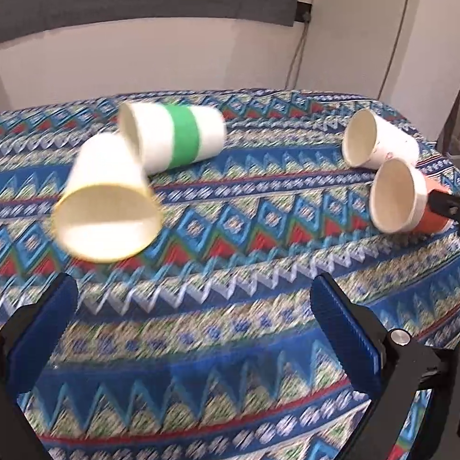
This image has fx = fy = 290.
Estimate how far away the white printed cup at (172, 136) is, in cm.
26.3
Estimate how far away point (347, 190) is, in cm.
28.7
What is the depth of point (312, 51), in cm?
99.0
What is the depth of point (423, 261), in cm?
21.9
